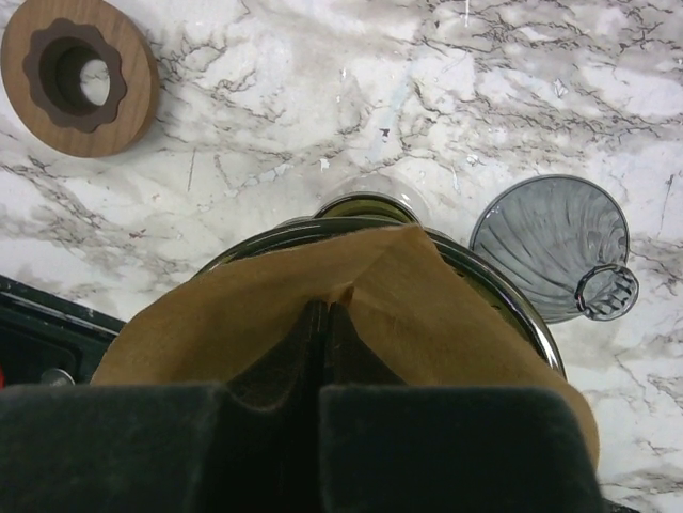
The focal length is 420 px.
> Camera-to-surface at (244, 425) range? Report lengths in millimeters. Just the number.
41
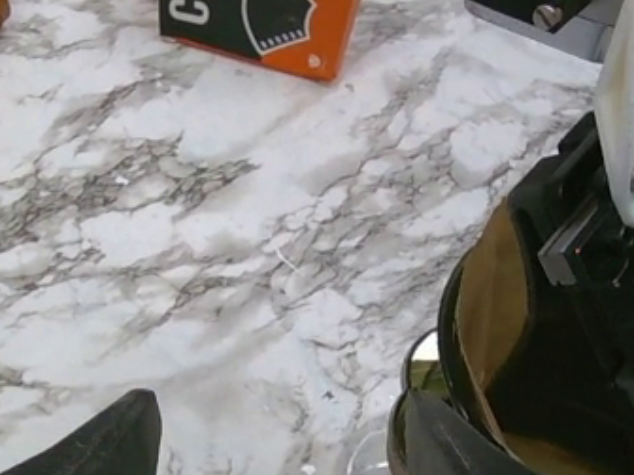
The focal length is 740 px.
> Camera-to-surface at (331, 306) range? Report lengths in millimeters. Just the number.
467
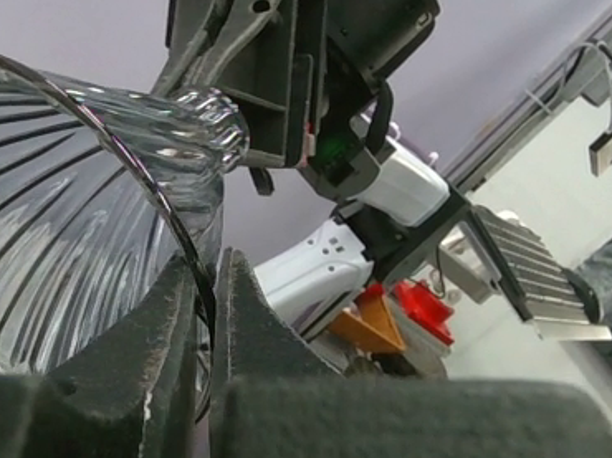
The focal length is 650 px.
> Camera-to-surface at (325, 204) range? Report lengths in millimeters. Just the number.
885
